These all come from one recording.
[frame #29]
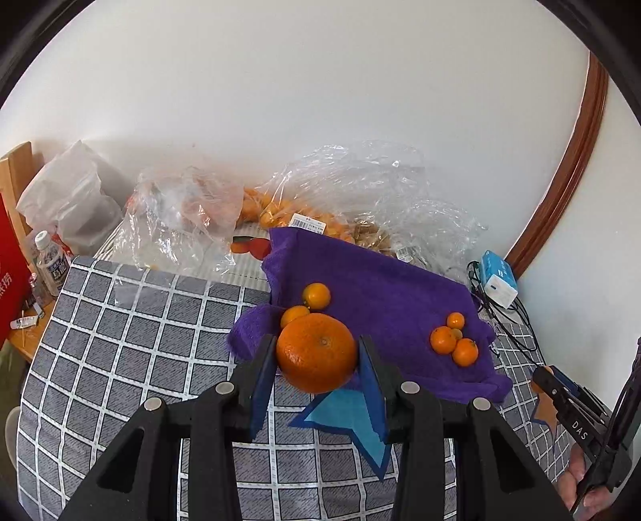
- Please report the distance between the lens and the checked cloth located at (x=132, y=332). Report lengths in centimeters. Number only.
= 20.6
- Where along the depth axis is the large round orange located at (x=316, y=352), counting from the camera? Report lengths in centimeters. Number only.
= 10.2
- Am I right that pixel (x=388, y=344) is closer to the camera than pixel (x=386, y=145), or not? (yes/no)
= yes
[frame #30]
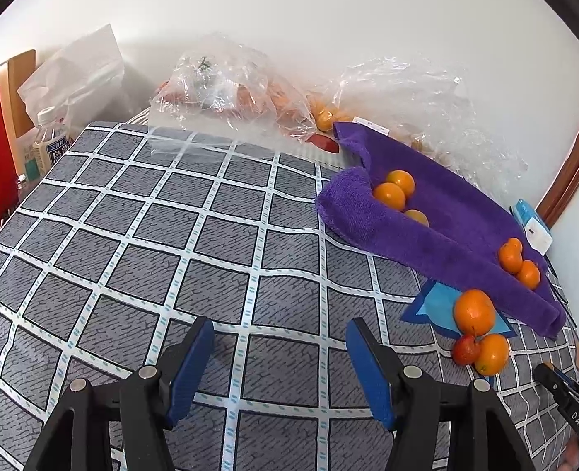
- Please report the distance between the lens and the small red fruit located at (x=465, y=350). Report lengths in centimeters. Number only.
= 13.0
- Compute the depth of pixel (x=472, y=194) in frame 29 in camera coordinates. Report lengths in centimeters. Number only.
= 46.3
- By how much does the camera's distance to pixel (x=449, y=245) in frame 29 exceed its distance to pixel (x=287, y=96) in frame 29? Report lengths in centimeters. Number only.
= 12.9
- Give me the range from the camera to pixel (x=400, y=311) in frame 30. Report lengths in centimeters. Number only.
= 15.6
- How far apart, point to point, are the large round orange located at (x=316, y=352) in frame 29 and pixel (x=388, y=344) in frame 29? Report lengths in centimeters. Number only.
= 22.0
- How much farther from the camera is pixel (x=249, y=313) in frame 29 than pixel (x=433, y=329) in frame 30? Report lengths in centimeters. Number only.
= 8.6
